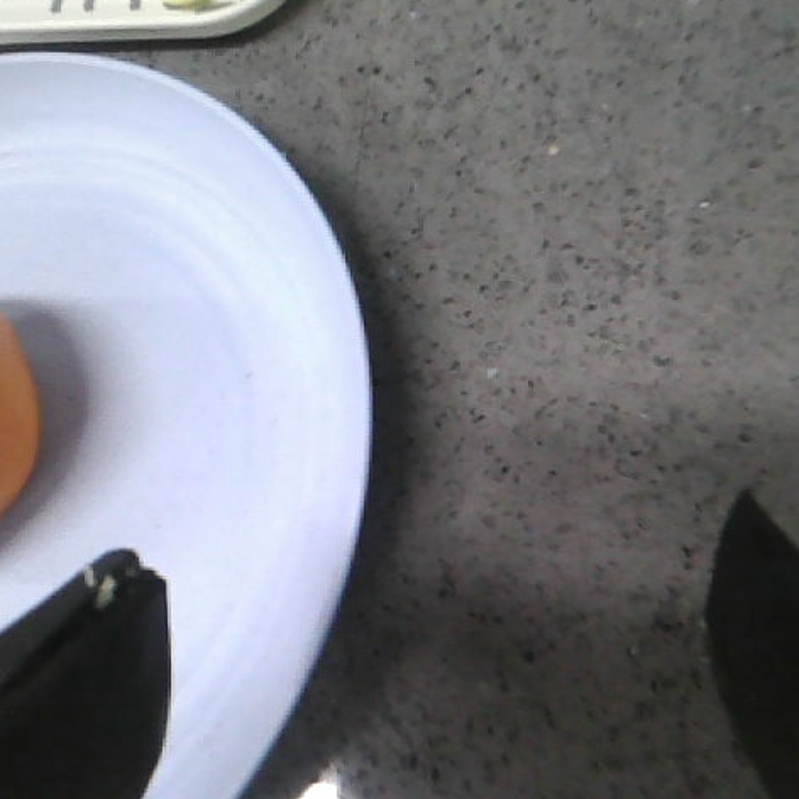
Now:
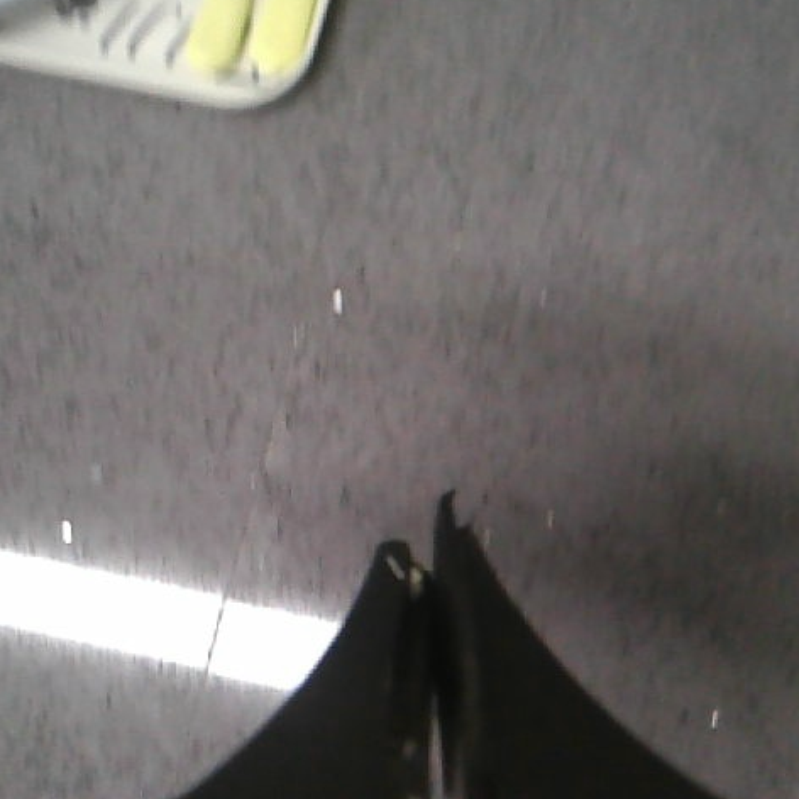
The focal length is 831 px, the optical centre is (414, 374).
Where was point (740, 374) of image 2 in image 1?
out of view
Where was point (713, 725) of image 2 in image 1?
out of view
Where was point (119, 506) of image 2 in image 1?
hidden
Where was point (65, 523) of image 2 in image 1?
hidden
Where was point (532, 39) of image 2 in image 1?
out of view
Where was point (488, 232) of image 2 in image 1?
[603, 118]
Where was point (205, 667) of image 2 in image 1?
out of view
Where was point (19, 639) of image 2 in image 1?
out of view
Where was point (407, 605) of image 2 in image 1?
on the gripper
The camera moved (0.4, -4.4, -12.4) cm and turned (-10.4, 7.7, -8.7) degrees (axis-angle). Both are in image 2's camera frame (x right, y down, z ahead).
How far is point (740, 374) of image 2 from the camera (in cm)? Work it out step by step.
Match in image 1: out of view, so can't triangulate
Estimated depth ~ 32.7 cm
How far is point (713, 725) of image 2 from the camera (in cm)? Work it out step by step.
Match in image 1: out of view, so can't triangulate
Estimated depth ~ 30.5 cm
